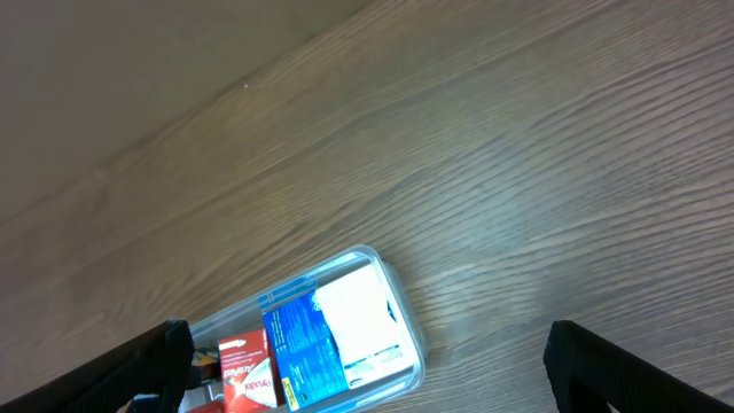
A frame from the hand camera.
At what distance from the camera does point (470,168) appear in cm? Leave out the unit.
42.1
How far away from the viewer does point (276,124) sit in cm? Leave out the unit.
52.9
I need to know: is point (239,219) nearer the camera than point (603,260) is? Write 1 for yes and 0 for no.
0
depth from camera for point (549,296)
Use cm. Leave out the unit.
37.0
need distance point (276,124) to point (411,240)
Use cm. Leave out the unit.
25.6
